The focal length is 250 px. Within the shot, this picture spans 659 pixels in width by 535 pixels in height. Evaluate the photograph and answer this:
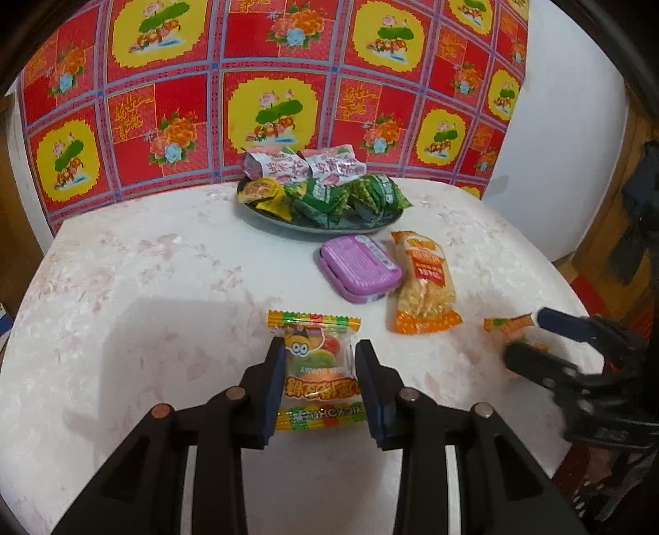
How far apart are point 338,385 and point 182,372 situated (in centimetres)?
8.4

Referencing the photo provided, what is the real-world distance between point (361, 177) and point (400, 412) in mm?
203

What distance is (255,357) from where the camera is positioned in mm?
131

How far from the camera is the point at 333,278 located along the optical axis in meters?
0.174

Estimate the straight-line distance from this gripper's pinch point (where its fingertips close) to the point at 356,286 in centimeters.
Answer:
4.8

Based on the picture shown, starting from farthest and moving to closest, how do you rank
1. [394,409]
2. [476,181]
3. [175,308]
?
1. [476,181]
2. [175,308]
3. [394,409]

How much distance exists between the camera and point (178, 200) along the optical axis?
0.247 meters

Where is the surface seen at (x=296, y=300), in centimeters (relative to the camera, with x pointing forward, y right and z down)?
(16.4, -1.5, 1.3)

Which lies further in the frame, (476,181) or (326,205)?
(476,181)

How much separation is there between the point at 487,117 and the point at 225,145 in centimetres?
47.8

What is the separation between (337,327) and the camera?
0.412 ft

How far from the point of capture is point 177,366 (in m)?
0.118

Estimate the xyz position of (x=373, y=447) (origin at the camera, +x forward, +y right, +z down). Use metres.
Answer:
(0.101, 0.026, 0.081)

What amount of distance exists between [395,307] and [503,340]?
9.6cm

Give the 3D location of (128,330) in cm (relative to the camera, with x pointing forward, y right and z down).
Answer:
(12.6, -12.3, 3.2)

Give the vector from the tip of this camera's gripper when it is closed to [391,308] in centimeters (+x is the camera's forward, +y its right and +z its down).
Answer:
(3.7, 5.0, -1.5)

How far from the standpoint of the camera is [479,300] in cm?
18.3

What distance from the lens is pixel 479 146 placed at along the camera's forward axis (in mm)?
386

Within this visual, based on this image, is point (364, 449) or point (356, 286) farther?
point (356, 286)

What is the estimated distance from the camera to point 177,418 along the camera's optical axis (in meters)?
0.064

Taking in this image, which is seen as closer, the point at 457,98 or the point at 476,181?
the point at 457,98

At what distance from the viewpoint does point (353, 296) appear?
0.533ft

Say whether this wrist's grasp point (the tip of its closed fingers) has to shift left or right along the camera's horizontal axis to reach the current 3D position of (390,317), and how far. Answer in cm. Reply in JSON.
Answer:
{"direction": "right", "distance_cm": 4.7}

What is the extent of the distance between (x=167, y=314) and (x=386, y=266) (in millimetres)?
152

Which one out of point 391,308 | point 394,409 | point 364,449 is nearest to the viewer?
point 394,409

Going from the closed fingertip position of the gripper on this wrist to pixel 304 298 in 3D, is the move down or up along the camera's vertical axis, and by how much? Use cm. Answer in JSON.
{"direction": "up", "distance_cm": 2.3}

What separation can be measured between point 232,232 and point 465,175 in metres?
0.484
